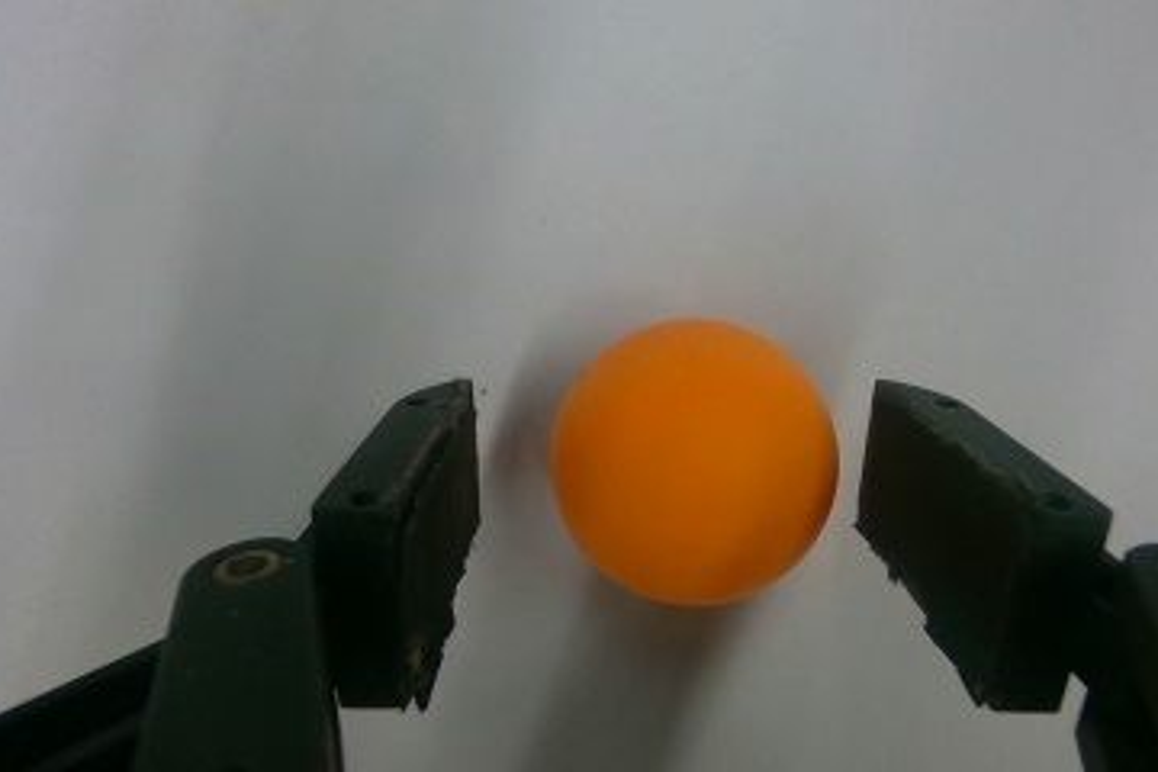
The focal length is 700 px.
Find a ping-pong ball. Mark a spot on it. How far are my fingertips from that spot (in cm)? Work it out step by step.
Where the fingertips would meet: at (670, 432), depth ≈ 11.4 cm
Ping-pong ball: at (696, 464), depth ≈ 8.8 cm
Ahead = object depth - fingertip depth = 8.8 - 11.4 = -2.6 cm
Right of the fingertips ≈ 0.1 cm
Down from the fingertips ≈ 0.2 cm
Distance = √(ahead² + right² + down²) = √((-2.6)² + 0.1² + 0.2²) = 2.6 cm
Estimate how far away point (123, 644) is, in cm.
12.8
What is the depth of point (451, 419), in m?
0.09
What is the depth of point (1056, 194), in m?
0.13
